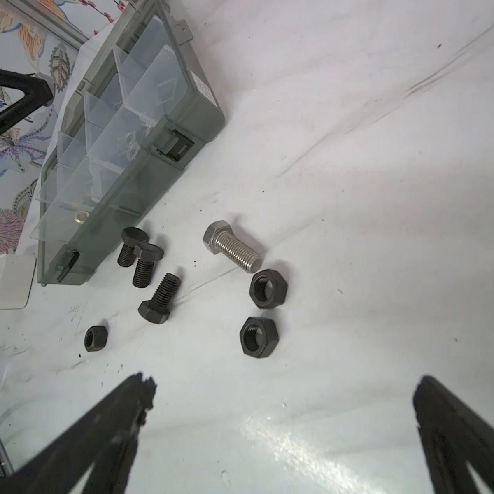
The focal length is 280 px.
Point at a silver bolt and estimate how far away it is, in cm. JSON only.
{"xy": [232, 251], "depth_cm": 21.3}
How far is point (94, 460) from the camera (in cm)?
7.1
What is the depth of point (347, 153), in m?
0.193
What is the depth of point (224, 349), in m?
0.216
